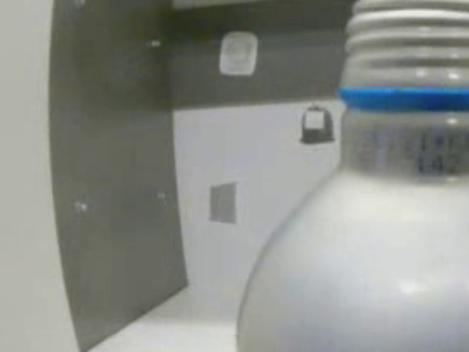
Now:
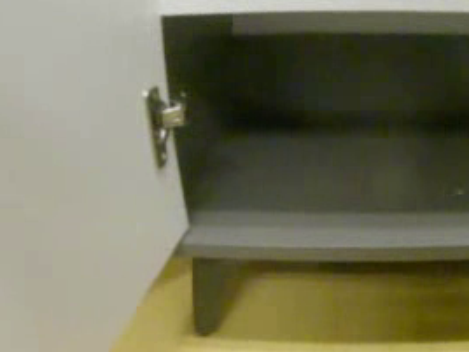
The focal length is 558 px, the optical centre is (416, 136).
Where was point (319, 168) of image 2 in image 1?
out of view
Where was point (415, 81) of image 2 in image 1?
out of view
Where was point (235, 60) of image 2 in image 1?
out of view
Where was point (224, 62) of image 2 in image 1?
out of view
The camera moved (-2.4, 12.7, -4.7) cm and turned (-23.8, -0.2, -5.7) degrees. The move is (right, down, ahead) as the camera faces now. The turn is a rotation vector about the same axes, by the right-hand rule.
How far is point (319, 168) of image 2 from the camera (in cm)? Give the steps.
In image 1: out of view, so can't triangulate
Depth by eye: about 49.9 cm
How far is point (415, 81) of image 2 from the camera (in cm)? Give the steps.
In image 1: out of view, so can't triangulate
Depth by eye: about 60.7 cm
